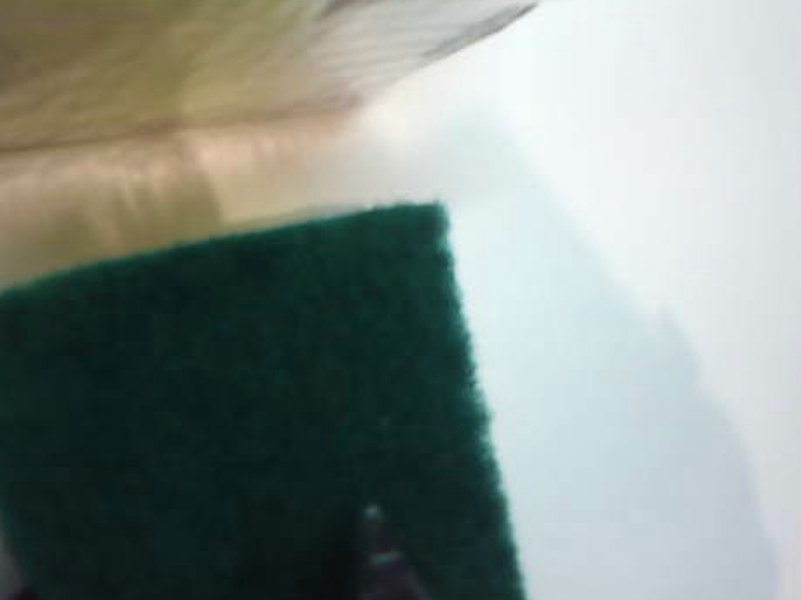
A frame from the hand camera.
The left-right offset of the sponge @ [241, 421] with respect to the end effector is 2 millimetres right.
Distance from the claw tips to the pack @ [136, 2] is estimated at 63 millimetres.
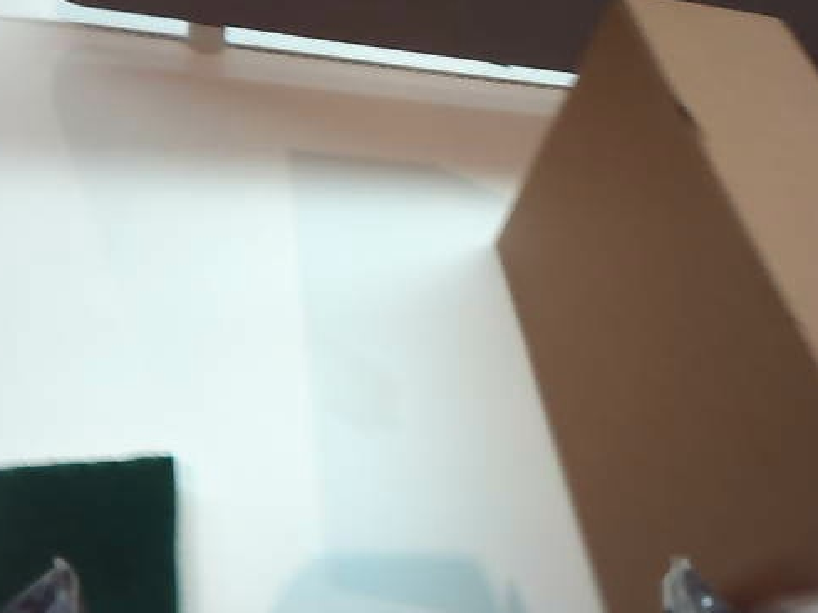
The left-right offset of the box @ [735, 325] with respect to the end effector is 109 millimetres right.
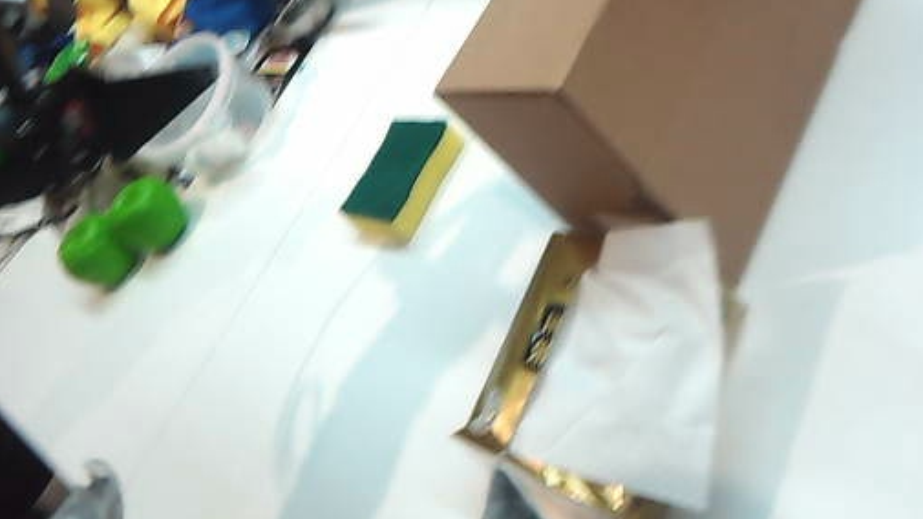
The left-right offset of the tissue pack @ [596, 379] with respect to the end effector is 104 millimetres right.
